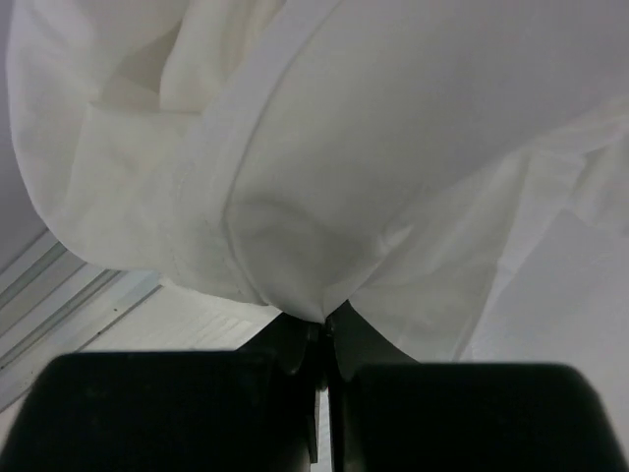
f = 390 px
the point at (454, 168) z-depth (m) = 0.165
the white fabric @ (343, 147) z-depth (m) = 0.155
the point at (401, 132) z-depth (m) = 0.159
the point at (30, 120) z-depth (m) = 0.157
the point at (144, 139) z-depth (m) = 0.161
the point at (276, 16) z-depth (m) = 0.152
